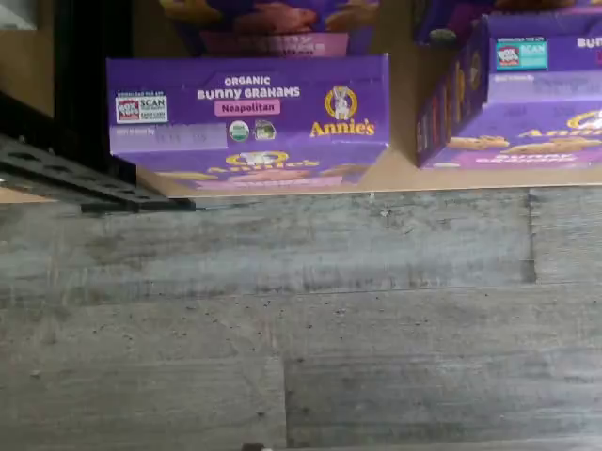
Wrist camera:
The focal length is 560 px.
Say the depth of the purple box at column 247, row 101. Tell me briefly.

Roughly 274 millimeters from the viewpoint.

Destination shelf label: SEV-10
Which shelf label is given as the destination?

SEV-10

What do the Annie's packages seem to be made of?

They seem to be made of printed cardboard.

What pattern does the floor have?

Grey wood grain

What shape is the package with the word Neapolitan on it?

It is a rectangular box.

